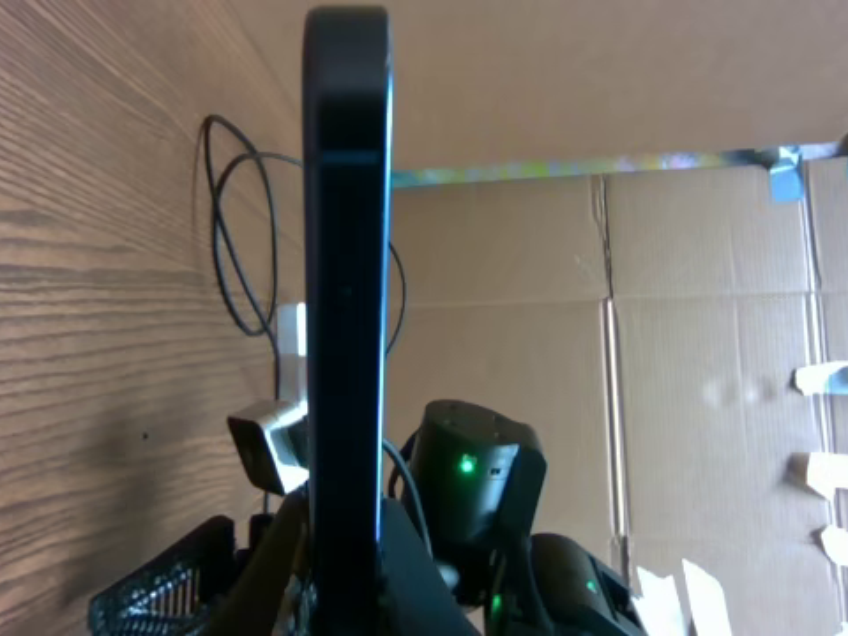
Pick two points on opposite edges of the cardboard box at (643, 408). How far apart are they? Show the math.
Real span ≈ 63.9 cm
Opposite edges: (627, 173), (655, 572)
Apparent span = √((655 - 627)² + (572 - 173)²) = 400 px
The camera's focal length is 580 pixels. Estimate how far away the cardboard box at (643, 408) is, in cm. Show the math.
Depth = focal length · real span / apparent span = 580 · 63.9 / 400 = 92.7 cm
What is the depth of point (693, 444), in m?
0.90
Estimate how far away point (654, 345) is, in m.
0.92
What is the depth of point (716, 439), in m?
0.89
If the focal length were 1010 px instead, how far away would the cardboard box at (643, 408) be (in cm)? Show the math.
Depth = focal length · real span / apparent span = 1010 · 63.9 / 400 = 161.3 cm
